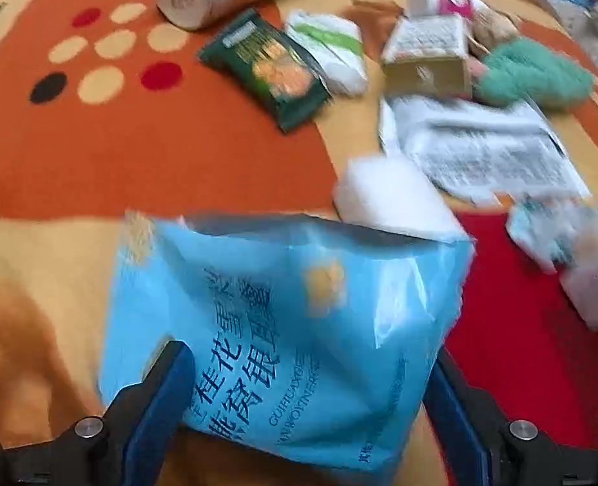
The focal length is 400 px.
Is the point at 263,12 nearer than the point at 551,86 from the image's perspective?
No

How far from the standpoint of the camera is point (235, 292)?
10.1 cm

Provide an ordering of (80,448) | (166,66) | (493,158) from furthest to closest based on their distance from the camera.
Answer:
1. (166,66)
2. (493,158)
3. (80,448)

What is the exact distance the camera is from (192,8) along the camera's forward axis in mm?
241

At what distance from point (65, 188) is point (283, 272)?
14.5 centimetres

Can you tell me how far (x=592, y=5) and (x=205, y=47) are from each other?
1470mm

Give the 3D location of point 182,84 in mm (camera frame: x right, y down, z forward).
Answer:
(-72, -98, 226)

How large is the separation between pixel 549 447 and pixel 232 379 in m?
0.08

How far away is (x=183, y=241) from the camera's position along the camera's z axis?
107mm

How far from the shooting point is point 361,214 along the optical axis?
6.46 inches

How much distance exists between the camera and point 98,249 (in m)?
0.16

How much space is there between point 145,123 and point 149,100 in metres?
0.02

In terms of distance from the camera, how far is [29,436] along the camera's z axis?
0.12 meters

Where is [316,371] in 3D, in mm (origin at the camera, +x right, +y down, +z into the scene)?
(4, 32, 94)

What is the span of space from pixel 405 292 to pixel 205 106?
0.581 ft

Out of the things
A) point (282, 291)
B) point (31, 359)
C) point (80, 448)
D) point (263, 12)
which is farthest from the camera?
point (263, 12)

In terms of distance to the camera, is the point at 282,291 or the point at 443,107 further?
the point at 443,107

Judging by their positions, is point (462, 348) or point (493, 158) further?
point (493, 158)

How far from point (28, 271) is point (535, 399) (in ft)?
0.80

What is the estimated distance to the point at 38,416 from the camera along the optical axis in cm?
11.9

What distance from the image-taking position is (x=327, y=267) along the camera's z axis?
0.09 meters

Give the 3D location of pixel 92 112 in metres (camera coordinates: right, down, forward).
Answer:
(-0.123, -0.079, 0.206)

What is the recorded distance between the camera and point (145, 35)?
251mm
